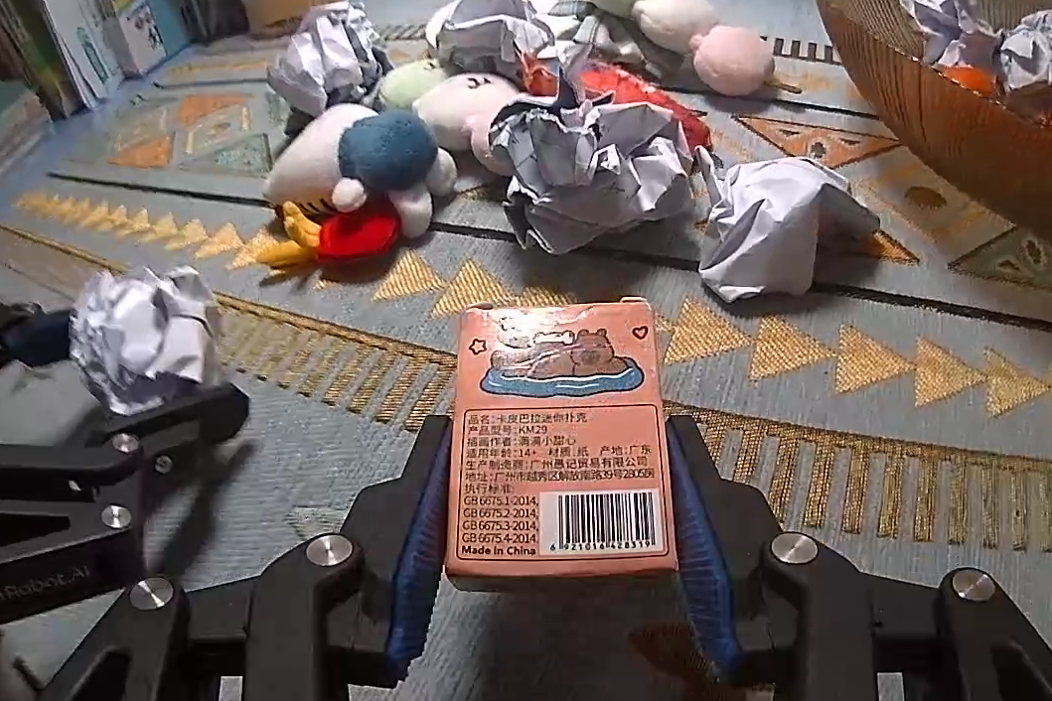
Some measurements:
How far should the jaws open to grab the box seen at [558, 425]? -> 3.8 centimeters.
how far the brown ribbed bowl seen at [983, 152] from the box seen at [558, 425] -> 16.0 centimeters.
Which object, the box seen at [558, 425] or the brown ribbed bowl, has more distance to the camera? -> The brown ribbed bowl.
